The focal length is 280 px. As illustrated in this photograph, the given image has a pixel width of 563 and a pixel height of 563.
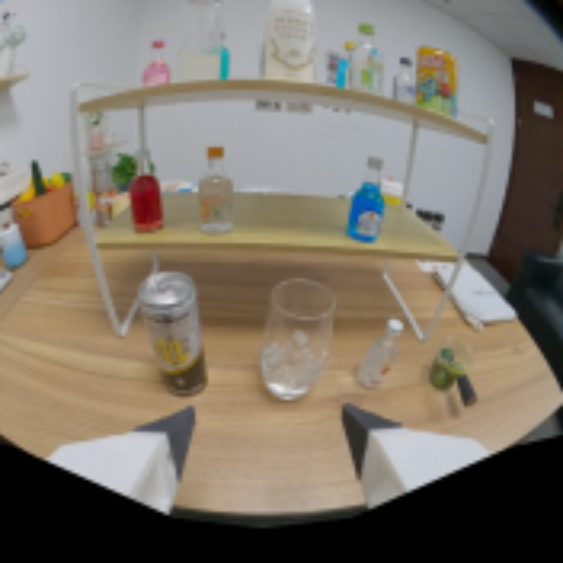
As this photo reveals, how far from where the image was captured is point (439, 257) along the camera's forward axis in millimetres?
320

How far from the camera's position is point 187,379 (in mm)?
280

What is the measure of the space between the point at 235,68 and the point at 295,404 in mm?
2065

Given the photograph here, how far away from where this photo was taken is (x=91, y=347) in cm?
33.7

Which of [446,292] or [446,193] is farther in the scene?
[446,193]

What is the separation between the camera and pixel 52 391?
0.254 metres

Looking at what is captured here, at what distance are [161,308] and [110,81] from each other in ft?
6.043

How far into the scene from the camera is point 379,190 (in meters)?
0.298

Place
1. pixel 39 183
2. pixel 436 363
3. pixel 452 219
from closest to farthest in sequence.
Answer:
pixel 436 363 < pixel 39 183 < pixel 452 219

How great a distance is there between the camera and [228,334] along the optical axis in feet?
1.307

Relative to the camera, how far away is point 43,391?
0.813 feet

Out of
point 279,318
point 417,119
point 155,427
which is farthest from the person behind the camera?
point 417,119

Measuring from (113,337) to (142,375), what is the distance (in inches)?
3.72

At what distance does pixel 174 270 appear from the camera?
527 mm

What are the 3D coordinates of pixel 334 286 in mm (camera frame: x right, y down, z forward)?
(101, 9, 528)

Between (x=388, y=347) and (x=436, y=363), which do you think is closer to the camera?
(x=388, y=347)

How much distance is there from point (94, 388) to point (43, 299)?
0.280 metres

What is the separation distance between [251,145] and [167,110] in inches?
27.36

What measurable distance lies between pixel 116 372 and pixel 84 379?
50 millimetres

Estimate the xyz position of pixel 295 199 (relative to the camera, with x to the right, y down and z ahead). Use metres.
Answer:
(0.025, -0.132, 0.441)

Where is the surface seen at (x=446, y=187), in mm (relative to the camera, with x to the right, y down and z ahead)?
(1512, -842, 2112)

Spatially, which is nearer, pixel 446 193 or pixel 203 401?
pixel 203 401

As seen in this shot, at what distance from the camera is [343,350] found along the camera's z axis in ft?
1.282
